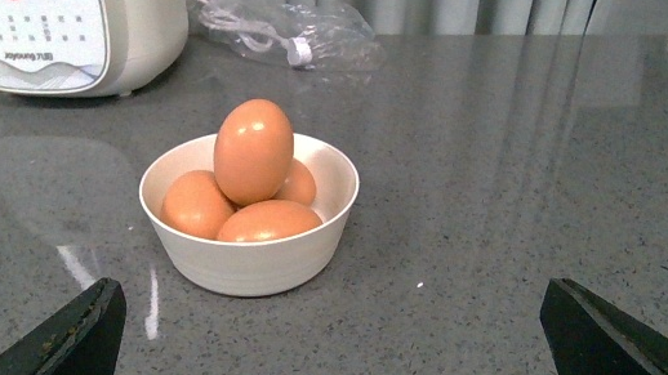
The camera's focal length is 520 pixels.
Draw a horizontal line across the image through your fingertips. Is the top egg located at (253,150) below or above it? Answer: Above
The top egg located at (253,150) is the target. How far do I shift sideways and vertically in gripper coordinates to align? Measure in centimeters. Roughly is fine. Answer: Left by 2cm and down by 5cm
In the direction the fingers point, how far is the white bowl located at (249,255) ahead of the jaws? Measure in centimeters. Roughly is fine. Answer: 11cm
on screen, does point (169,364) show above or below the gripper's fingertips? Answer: Below
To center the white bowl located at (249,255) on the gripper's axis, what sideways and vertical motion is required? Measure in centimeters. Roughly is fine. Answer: Left by 2cm and down by 8cm
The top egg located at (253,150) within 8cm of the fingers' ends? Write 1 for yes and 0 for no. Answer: 0
